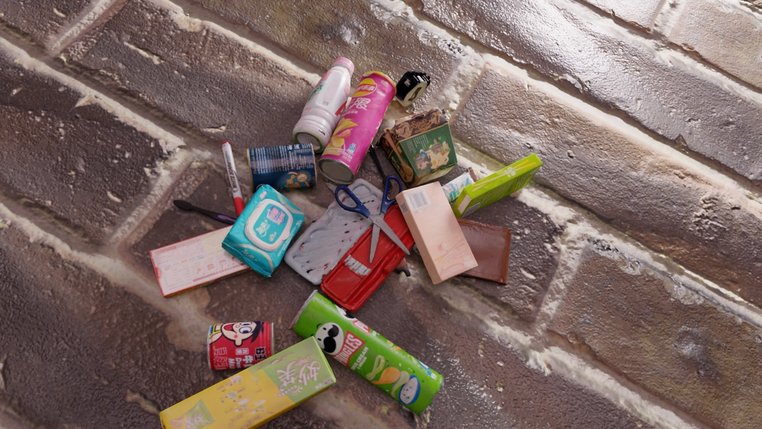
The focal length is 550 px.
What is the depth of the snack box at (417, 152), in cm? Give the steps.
Edges: (377, 144), (447, 119)
True size across the view ≈ 13.1 cm
Size in the image = √((447 − 377)² + (144 − 119)²) = 74 px
Depth = focal length × true size ÷ size in the image = 550 × 13.1 ÷ 74 = 97.4 cm
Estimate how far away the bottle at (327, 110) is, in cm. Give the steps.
Edges: (347, 58), (306, 143)
True size across the view ≈ 17.4 cm
Size in the image = √((347 − 306)² + (143 − 58)²) = 94 px
Depth = focal length × true size ÷ size in the image = 550 × 17.4 ÷ 94 = 101.8 cm
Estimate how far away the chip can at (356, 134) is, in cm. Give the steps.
Edges: (384, 73), (330, 181)
True size across the view ≈ 21.2 cm
Size in the image = √((384 − 330)² + (181 − 73)²) = 121 px
Depth = focal length × true size ÷ size in the image = 550 × 21.2 ÷ 121 = 96.4 cm
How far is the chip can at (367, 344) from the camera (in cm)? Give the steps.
Edges: (301, 308), (433, 397)
True size across the view ≈ 23.8 cm
Size in the image = √((433 − 301)² + (397 − 308)²) = 159 px
Depth = focal length × true size ÷ size in the image = 550 × 23.8 ÷ 159 = 82.3 cm
